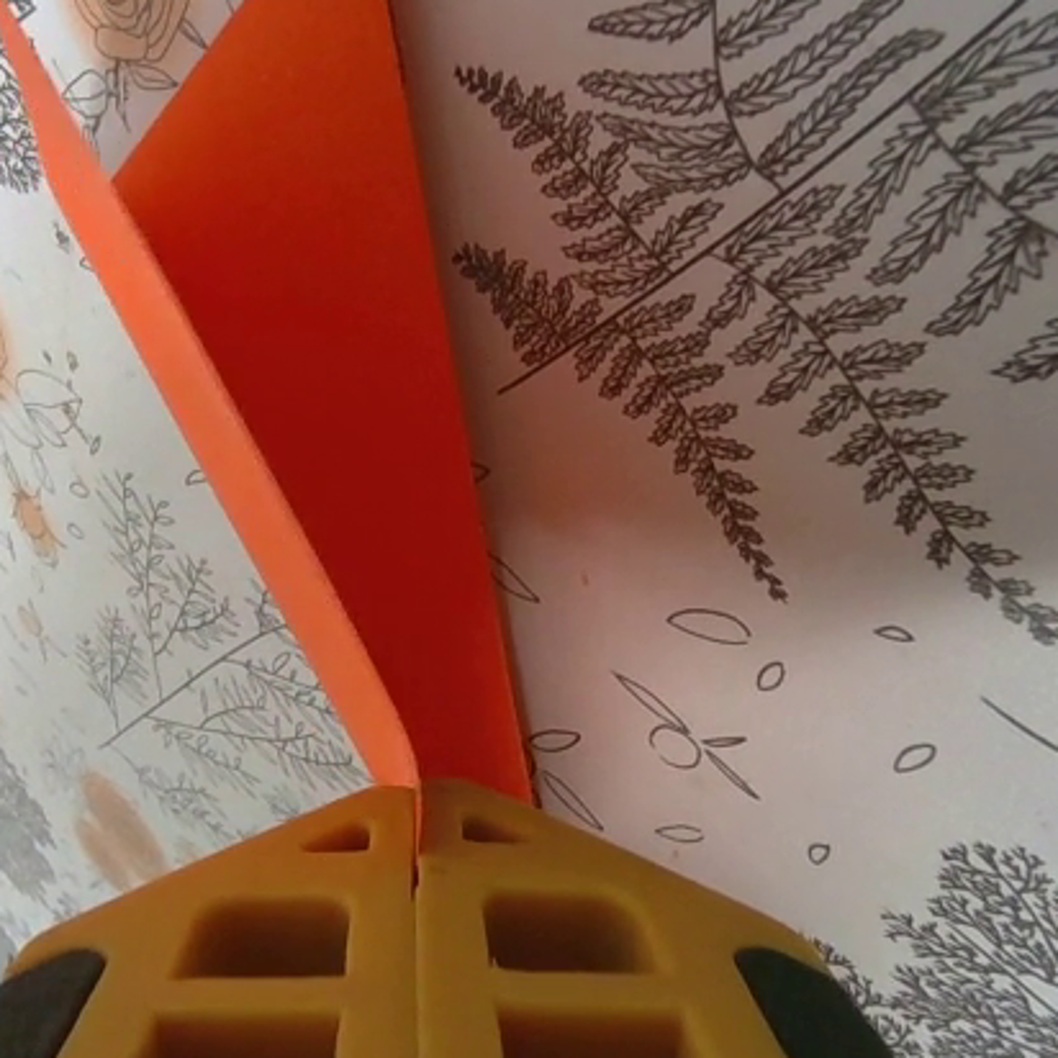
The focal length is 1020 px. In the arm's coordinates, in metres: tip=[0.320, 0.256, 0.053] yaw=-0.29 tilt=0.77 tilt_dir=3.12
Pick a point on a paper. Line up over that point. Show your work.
Paper: at (306, 317)
Spot straight below the gripper: (647, 614)
Offset right in the picture ≈ -0.038 m
Offset up in the picture ≈ 0.030 m
Picture right, in the arm's axes = (cos(yaw), sin(yaw)) = (cos(-0.29), sin(-0.29)) = (0.958, -0.286)
Picture up, in the arm's axes = (-sin(yaw), cos(yaw)) = (0.286, 0.958)
Move = offset right × picture right + offset up × picture up = -0.038 × (0.958, -0.286) + 0.030 × (0.286, 0.958) = (-0.028, 0.040) m
New position = tip + move = (0.320, 0.256) + (-0.028, 0.040) = (0.292, 0.296) m
Distance to move = √((-0.028)² + 0.040²) = 0.049 m
Lined up before moving (within 0.02 m)? 0.049 ≥ 0.02, so no
